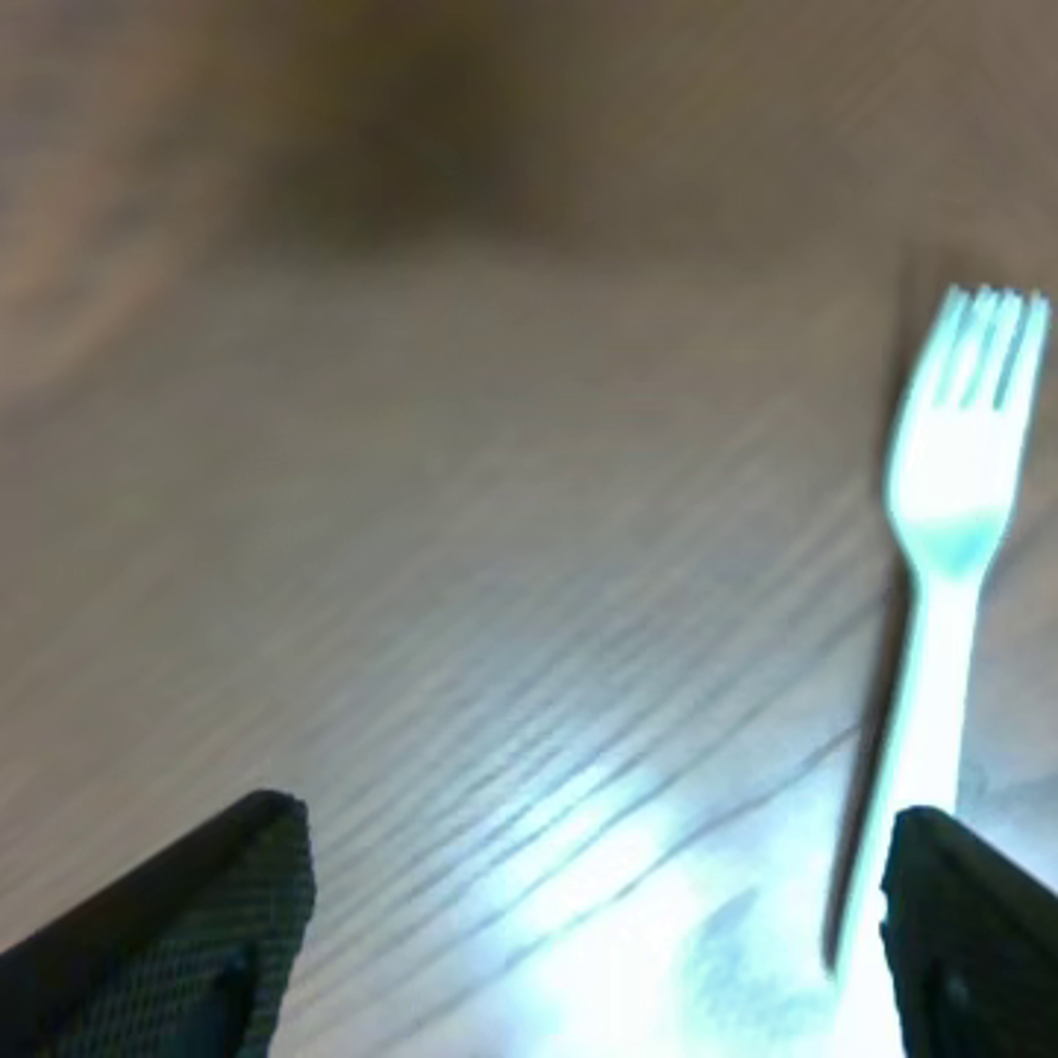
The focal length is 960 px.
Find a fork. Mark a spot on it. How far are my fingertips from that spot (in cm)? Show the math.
Where the fingertips would meet: pixel (588, 875), depth ≈ 9.5 cm
Fork: pixel (956, 454), depth ≈ 19.6 cm
Ahead = object depth - fingertip depth = 19.6 - 9.5 = 10.1 cm
Right of the fingertips ≈ 7.6 cm
Down from the fingertips ≈ -4.9 cm
Total distance = √(ahead² + right² + down²) = √(10.1² + 7.6² + (-4.9)²) = 13.6 cm
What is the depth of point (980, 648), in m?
0.20
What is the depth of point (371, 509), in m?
0.20
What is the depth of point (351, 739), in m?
0.21
